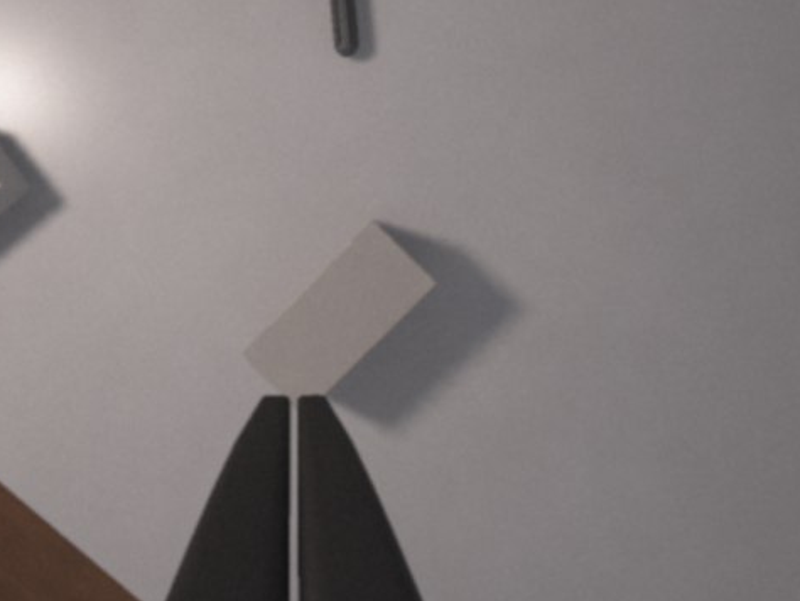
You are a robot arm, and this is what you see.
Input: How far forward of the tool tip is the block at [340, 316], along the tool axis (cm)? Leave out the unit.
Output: 19.1
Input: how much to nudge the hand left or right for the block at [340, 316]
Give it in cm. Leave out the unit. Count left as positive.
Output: -2.2
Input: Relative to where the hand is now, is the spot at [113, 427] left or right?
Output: left
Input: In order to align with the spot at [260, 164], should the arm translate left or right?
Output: left
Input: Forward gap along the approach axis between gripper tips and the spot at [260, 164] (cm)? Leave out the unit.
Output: 26.9
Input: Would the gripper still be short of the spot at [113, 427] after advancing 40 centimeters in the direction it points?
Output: nope
